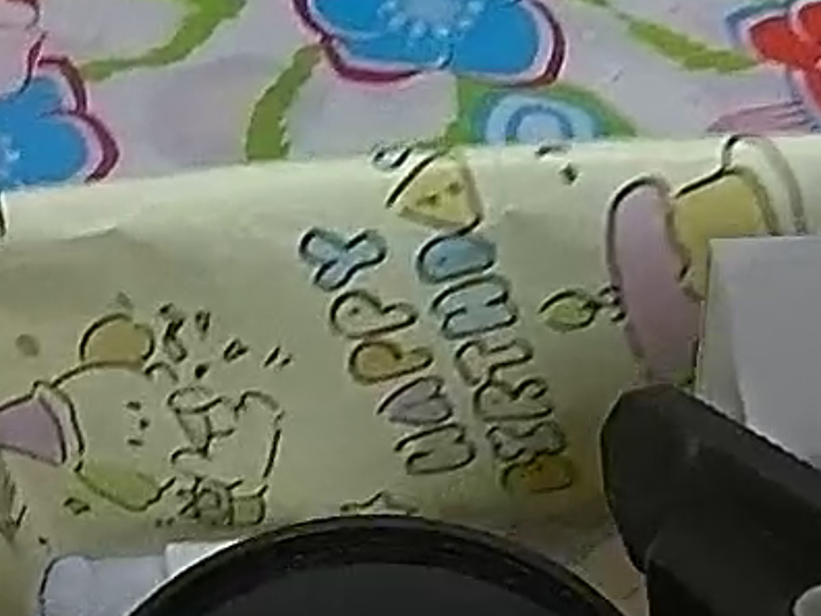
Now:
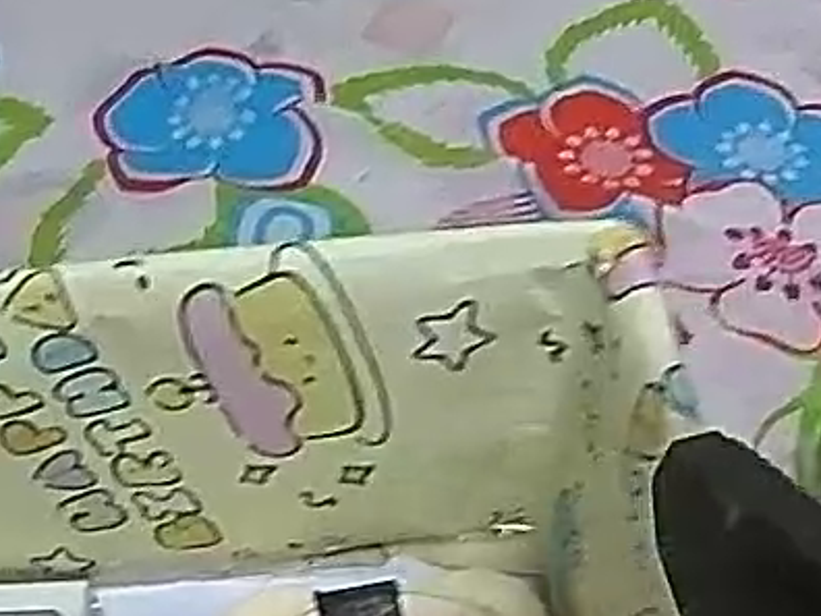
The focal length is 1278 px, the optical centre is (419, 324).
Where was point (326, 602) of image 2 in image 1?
hidden
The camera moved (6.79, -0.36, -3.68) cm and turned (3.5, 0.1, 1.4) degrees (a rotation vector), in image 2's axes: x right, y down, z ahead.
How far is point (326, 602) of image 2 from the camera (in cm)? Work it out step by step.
Match in image 1: hidden, so can't triangulate
Depth ≈ 25.8 cm
